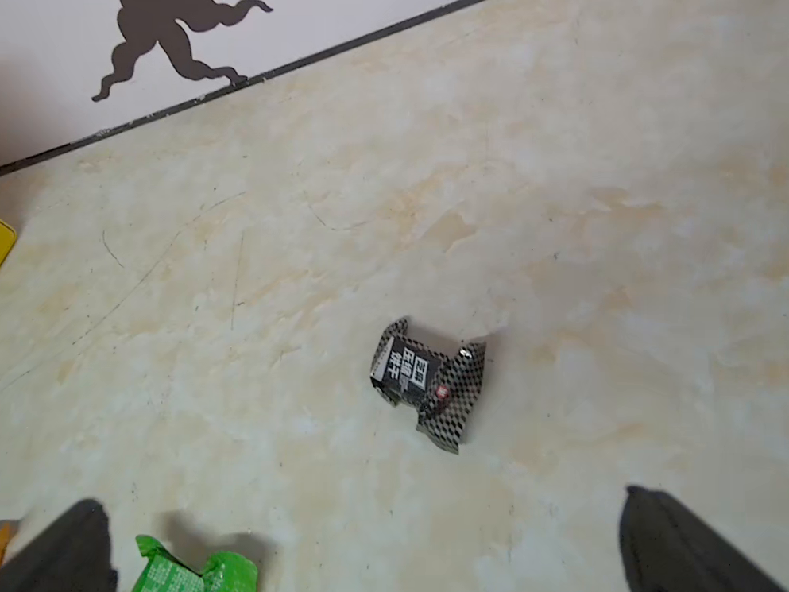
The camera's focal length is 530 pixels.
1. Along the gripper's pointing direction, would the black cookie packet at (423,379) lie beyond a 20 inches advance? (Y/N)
N.
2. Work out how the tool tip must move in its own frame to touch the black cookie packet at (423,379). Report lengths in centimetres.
In the end effector's own frame, reaching the black cookie packet at (423,379) takes a move of 3 centimetres right, 14 centimetres down and 19 centimetres forward.
